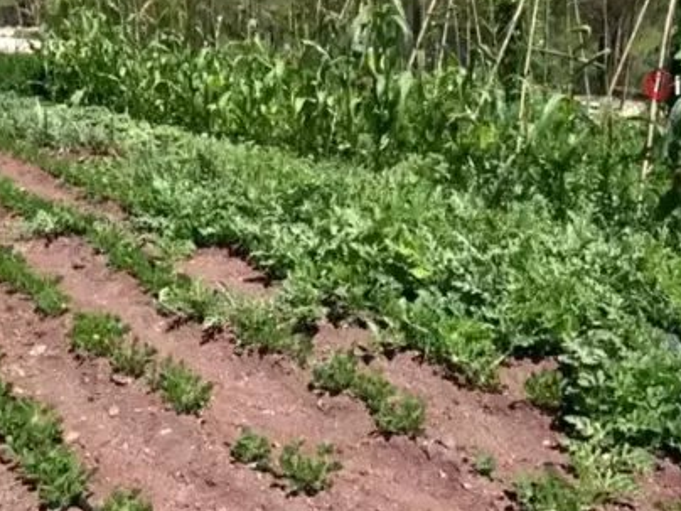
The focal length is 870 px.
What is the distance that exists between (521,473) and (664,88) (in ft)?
9.07

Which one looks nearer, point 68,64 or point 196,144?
point 196,144

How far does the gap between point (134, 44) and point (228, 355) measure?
5.66 m

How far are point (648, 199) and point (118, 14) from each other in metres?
6.02

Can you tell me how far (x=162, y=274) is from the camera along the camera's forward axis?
3.86m

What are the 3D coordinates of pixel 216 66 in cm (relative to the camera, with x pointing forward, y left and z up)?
(726, 103, 157)

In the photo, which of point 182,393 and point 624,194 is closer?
point 182,393

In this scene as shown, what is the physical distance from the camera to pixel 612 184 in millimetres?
4578

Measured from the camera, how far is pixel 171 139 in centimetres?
644

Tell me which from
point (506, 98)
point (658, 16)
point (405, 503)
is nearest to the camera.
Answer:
point (405, 503)

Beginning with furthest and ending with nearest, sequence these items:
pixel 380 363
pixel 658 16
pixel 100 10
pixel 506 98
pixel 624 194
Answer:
1. pixel 100 10
2. pixel 658 16
3. pixel 506 98
4. pixel 624 194
5. pixel 380 363

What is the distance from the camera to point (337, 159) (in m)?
5.76

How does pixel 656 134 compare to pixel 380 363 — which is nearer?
pixel 380 363

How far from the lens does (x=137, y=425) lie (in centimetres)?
296

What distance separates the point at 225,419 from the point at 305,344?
47 cm

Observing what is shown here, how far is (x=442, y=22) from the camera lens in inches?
247

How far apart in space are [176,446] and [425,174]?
101 inches

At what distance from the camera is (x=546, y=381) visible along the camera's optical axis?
3029mm

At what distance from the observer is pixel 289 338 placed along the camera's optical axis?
3332 millimetres

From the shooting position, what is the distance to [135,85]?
7.80 metres

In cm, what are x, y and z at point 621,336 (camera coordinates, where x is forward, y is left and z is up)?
(312, -100, -29)

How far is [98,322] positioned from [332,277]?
957mm

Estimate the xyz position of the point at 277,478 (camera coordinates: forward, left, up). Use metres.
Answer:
(2.70, 0.20, -0.69)
